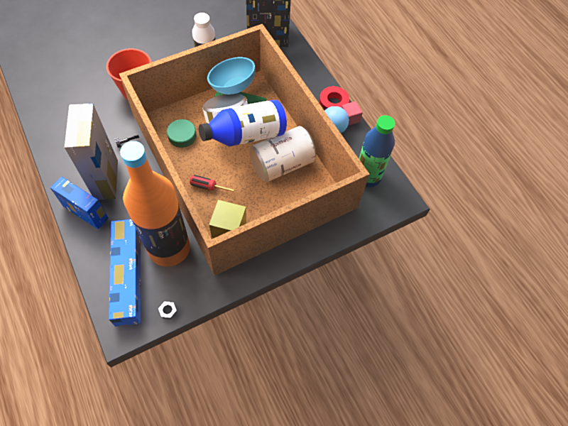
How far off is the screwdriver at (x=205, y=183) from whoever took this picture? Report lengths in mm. ~976 millimeters
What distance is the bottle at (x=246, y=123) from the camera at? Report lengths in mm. ~902 millimeters
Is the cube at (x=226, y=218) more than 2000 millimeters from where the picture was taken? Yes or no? no
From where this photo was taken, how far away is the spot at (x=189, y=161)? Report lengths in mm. ~1022 millimeters
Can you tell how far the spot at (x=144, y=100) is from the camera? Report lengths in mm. ~1042 millimeters
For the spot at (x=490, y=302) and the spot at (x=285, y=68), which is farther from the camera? the spot at (x=490, y=302)
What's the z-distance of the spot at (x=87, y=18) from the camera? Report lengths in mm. ~1201 millimeters
